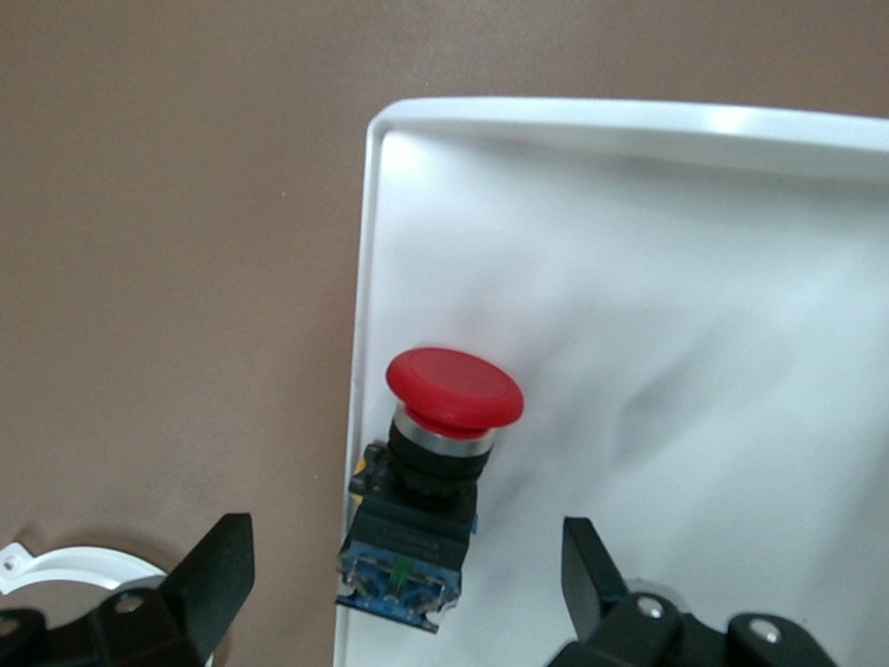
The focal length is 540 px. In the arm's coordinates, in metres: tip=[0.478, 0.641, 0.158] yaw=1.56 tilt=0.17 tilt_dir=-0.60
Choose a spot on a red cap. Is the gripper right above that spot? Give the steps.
Red cap: pixel (454, 395)
Going straight down, the gripper lands at: (412, 531)
Gap right in the picture ~ 0.013 m
Gap up in the picture ~ 0.047 m
Picture right, in the arm's axes = (cos(yaw), sin(yaw)) = (cos(1.56), sin(1.56)) = (0.011, 1.000)
Picture up, in the arm's axes = (-sin(yaw), cos(yaw)) = (-1.000, 0.011)
Move = gap right * picture right + gap up * picture up = 0.013 * (0.011, 1.000) + 0.047 * (-1.000, 0.011) = (-0.047, 0.014) m
New position = tip + move = (0.478, 0.641) + (-0.047, 0.014) = (0.431, 0.655) m
Length of the move = sqrt((-0.047)**2 + 0.014**2) = 0.049 m
Lined up (within 0.02 m)? 0.049 >= 0.02, so no
